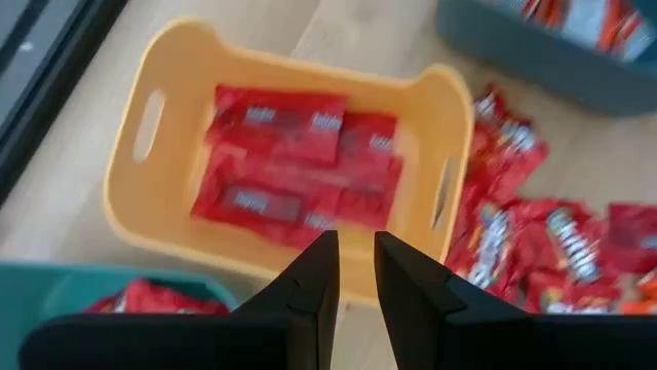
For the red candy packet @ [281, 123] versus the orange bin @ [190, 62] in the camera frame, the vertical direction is down.
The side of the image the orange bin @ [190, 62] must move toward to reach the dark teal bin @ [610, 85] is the right.
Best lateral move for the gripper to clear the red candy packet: right.
